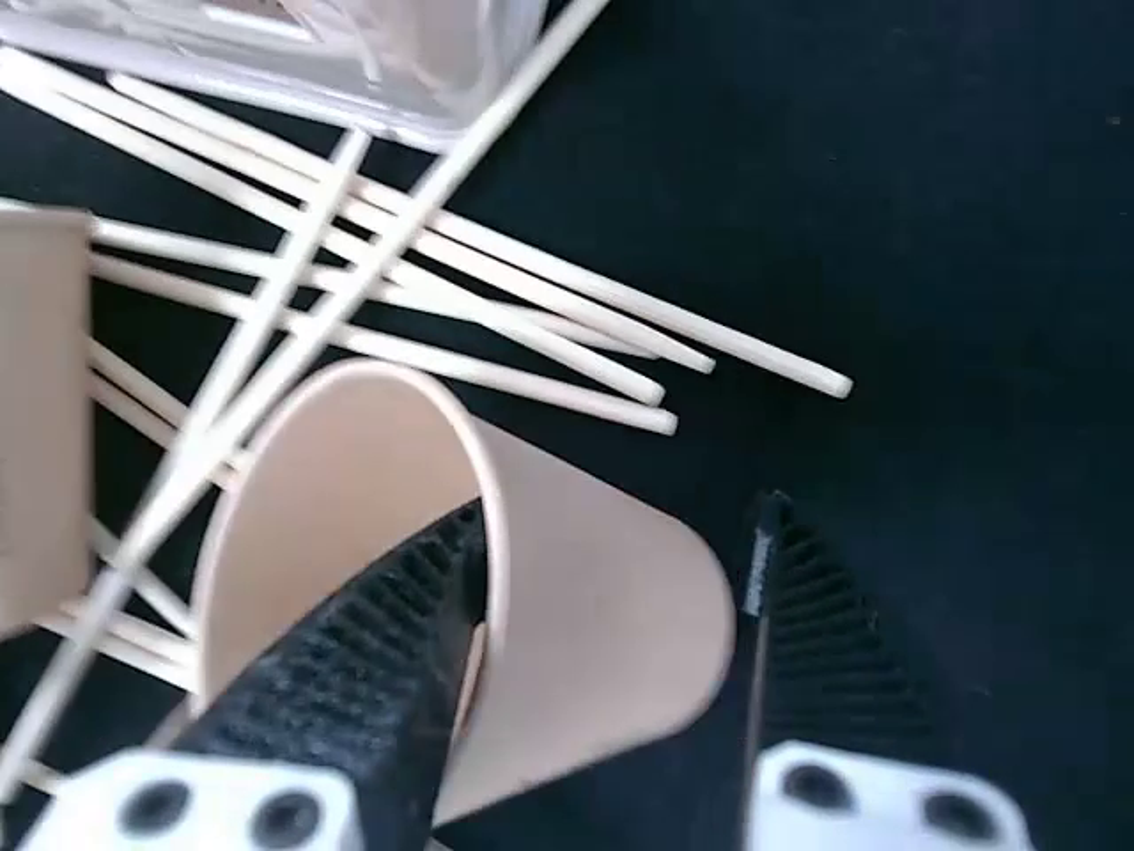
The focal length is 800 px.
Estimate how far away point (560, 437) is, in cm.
20.2
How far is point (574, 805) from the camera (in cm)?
21.4
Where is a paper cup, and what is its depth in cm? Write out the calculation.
Pixel: (45, 408)
Endpoints: (45, 210), (45, 614)
Size in the image = 614 − 210 = 404 px
True size ≈ 9.8 cm
Distance from the camera = focal length × true size ÷ size in the image = 800 × 9.8 ÷ 404 = 19.4 cm
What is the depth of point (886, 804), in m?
0.076
